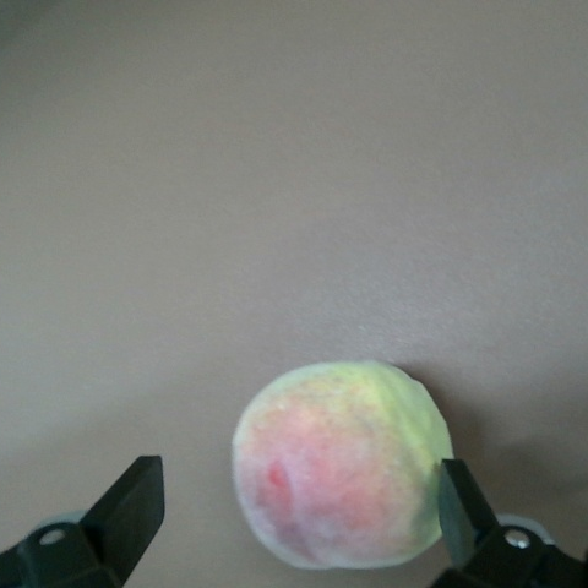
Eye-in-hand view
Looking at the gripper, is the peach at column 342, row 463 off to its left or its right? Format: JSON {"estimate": "right"}
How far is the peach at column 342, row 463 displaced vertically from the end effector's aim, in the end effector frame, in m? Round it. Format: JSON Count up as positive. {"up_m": 0.01}
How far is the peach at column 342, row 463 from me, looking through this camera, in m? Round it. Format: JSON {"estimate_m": 0.14}
